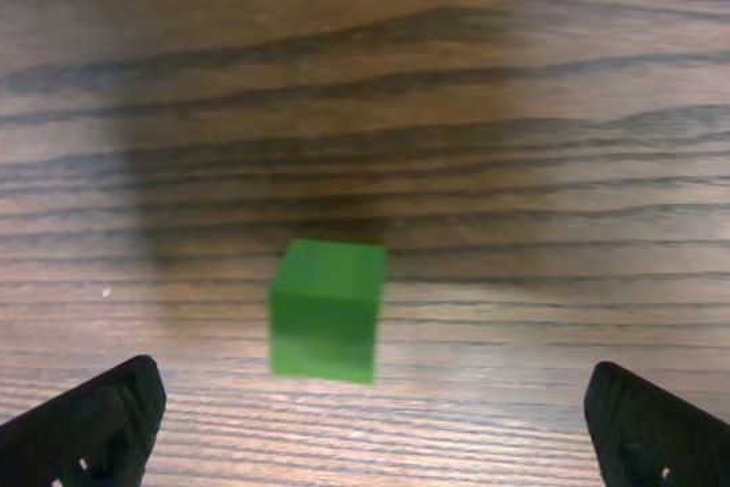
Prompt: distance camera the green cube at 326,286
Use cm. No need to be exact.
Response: Roughly 10 centimetres.

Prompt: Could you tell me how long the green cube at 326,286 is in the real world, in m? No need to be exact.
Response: Roughly 0.03 metres.

